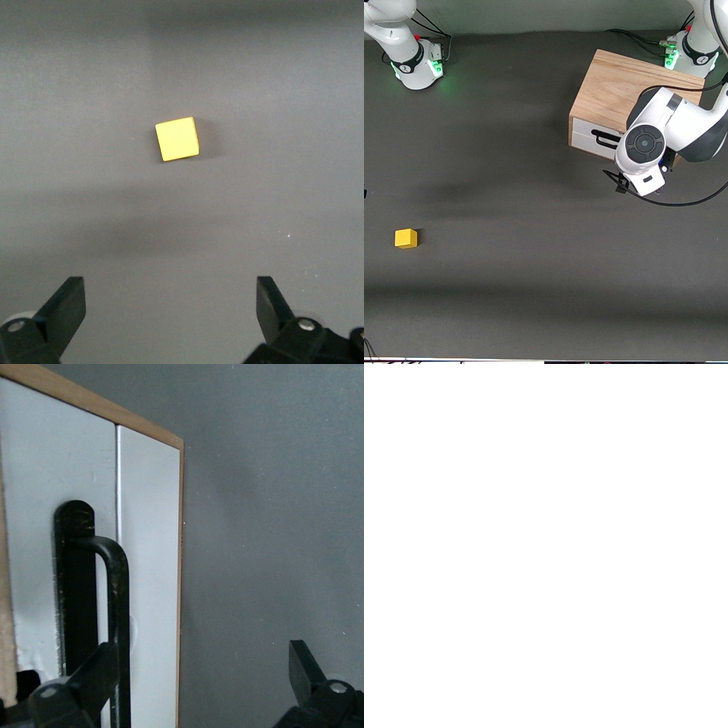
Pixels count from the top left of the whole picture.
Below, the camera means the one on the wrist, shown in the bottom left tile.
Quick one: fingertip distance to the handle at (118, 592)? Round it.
6 centimeters.
